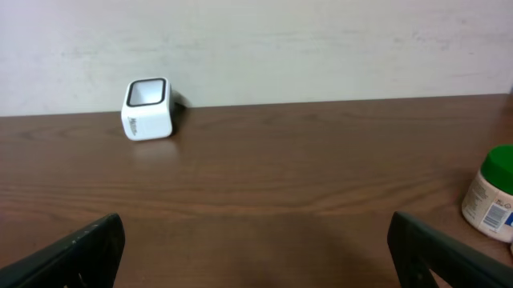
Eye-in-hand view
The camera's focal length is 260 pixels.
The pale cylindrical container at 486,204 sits 263 millimeters from the camera.
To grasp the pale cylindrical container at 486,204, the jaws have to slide right.
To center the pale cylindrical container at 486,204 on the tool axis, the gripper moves 237 millimeters right and 95 millimeters down.
